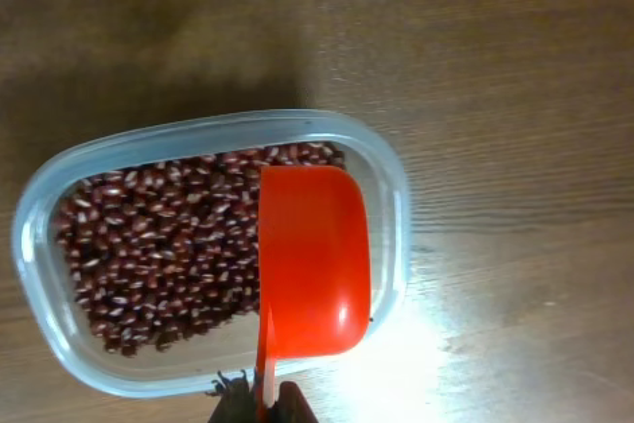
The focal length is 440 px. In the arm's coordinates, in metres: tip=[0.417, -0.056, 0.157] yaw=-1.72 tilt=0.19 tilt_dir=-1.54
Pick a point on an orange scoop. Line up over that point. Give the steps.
Orange scoop: at (315, 247)
Where the gripper would land: (223, 217)
Offset right in the picture ≈ 0.017 m
Offset up in the picture ≈ 0.023 m (measured in the arm's xy plane; from this camera angle, the point appears below the landing spot)
Picture right, in the arm's axes = (cos(yaw), sin(yaw)) = (cos(-1.72), sin(-1.72)) = (-0.149, -0.989)
Picture up, in the arm's axes = (-sin(yaw), cos(yaw)) = (0.989, -0.149)
Move = offset right × picture right + offset up × picture up = 0.017 × (-0.149, -0.989) + 0.023 × (0.989, -0.149) = (0.020, -0.020) m
Goal = tip + move = (0.417, -0.056) + (0.020, -0.020) = (0.437, -0.076) m
Distance to move = √(0.020² + (-0.020)²) = 0.028 m
Already lined up (within 0.02 m)? 0.028 ≥ 0.02, so no
